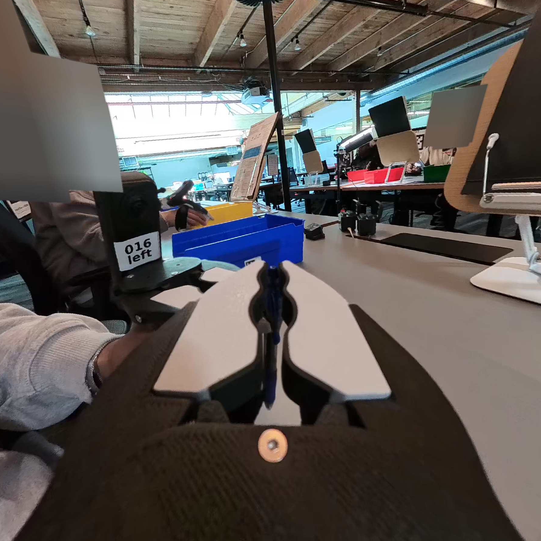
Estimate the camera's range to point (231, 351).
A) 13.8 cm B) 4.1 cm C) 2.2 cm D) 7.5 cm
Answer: D
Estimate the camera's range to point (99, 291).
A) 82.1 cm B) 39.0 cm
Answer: A
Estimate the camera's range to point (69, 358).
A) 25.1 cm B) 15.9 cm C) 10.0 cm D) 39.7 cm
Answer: A
